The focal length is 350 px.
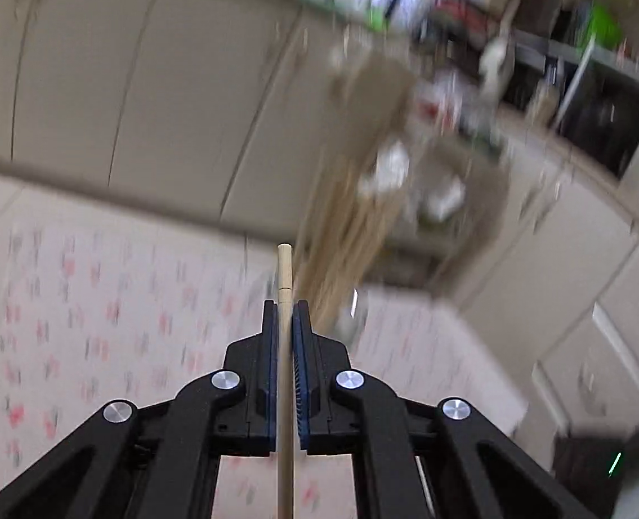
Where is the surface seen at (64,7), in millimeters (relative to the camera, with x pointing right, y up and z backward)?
(-640, 635, -525)

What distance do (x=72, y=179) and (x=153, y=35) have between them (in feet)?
1.707

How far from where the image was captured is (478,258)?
104.8 centimetres

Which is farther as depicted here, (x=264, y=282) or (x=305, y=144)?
(x=305, y=144)

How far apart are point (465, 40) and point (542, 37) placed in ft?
1.218

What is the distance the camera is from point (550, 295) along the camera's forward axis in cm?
78.7

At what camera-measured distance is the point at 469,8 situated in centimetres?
98.7

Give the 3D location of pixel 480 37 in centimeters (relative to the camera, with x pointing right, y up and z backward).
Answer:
(64.7, 81.4, -102.2)

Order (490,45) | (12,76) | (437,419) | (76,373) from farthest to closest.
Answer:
(490,45)
(12,76)
(76,373)
(437,419)

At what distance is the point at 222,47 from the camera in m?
0.733

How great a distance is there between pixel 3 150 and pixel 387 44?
1.217 m

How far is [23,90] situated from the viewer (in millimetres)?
624

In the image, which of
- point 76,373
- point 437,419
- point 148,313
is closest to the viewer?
point 437,419

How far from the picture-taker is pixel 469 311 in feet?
3.419

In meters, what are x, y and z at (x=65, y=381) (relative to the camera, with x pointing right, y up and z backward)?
(-0.176, -0.093, -0.187)

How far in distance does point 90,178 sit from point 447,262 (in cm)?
118.4

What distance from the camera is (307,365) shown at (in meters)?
0.089

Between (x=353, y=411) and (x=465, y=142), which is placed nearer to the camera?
(x=353, y=411)

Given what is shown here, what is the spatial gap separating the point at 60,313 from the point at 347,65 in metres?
0.806

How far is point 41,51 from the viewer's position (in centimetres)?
57.7

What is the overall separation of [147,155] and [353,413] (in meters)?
1.003

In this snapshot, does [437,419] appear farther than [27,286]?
No

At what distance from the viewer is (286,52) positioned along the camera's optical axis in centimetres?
77.7
